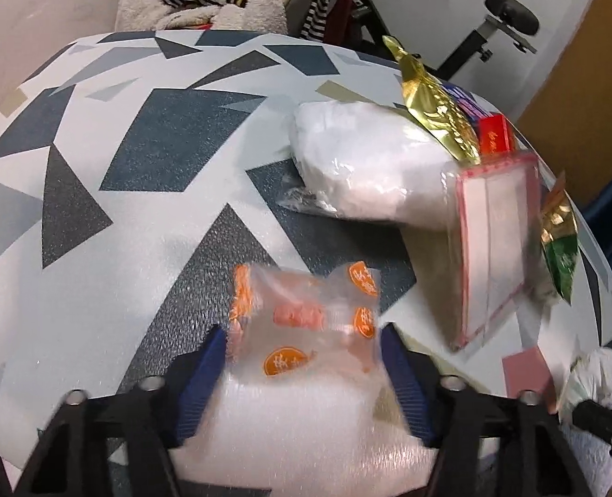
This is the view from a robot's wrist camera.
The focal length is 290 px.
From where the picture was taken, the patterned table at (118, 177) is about 0.163 meters away.
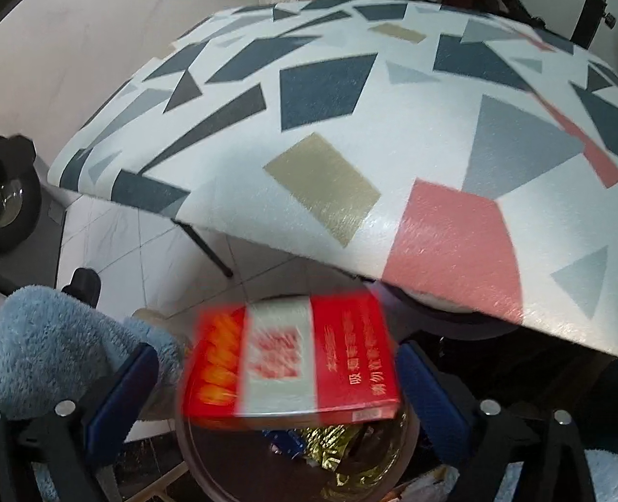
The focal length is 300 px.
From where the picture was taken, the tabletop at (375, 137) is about 0.208 meters away.
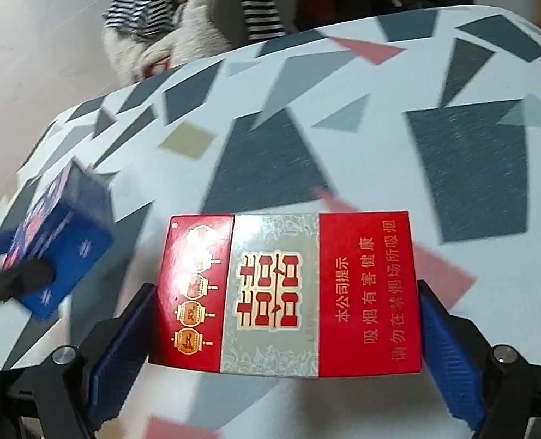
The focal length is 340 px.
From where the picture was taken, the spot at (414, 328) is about 0.094 meters away.
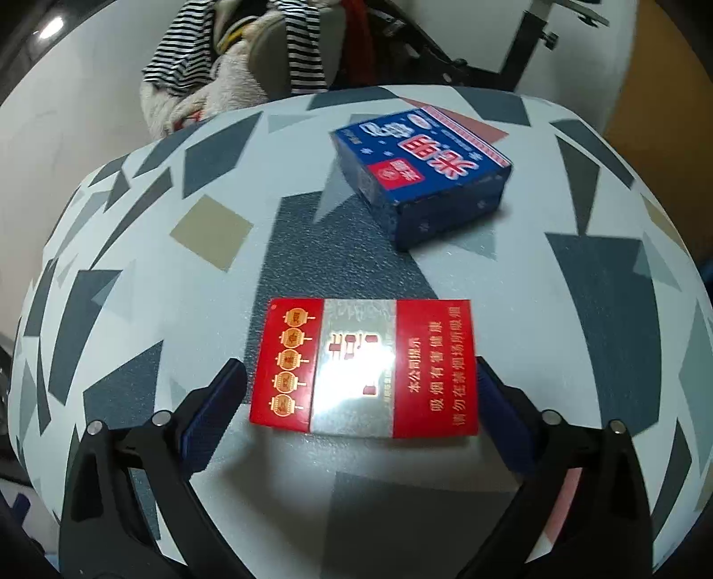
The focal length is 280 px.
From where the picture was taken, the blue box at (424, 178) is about 0.129 meters away.
